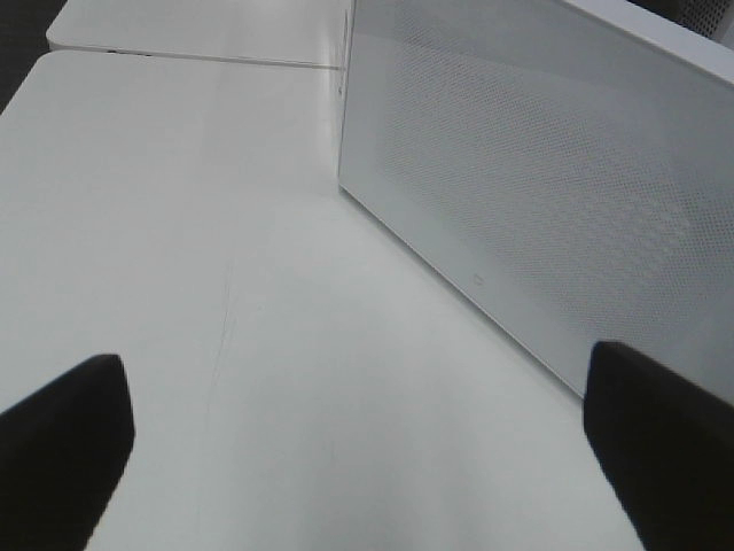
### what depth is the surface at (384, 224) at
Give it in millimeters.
About 516 millimeters.

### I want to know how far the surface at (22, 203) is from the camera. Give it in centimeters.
About 49.9 centimeters.

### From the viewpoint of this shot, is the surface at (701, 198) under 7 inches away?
No.

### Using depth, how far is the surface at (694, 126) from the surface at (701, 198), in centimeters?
About 3.6 centimeters.

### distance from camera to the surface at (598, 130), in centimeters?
About 30.9 centimeters.

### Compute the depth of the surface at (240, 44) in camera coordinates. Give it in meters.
About 0.726 meters.

